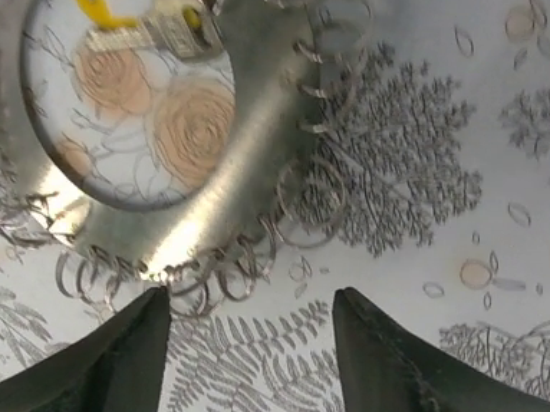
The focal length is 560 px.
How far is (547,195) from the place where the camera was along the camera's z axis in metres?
0.160

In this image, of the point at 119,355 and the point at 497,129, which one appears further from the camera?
the point at 497,129

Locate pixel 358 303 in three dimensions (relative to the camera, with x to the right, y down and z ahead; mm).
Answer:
(19, 23, 130)

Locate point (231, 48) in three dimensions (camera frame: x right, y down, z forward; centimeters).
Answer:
(-1.3, -4.8, 17.2)

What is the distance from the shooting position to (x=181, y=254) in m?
0.203

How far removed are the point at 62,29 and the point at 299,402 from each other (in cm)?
16.0

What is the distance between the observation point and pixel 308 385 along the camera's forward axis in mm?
205

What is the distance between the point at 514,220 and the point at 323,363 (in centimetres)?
8.2

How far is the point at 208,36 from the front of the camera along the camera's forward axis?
17.6cm

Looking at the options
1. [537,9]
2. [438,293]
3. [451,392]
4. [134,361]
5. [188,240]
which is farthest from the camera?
[188,240]

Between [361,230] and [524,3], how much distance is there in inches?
3.05

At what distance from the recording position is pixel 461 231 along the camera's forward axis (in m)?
0.170

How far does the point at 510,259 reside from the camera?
168 millimetres

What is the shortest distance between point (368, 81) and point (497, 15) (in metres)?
0.038

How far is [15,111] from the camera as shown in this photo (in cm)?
20.9

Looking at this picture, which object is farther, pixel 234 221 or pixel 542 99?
pixel 234 221

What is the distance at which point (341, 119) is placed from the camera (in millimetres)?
173

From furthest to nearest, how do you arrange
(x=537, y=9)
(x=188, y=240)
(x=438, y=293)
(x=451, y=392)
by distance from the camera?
(x=188, y=240)
(x=438, y=293)
(x=537, y=9)
(x=451, y=392)

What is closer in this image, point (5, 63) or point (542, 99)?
point (542, 99)

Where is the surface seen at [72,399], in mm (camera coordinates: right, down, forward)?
(-28, 26, 74)

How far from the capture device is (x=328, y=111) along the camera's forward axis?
0.567 feet

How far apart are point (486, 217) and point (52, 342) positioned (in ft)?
0.614
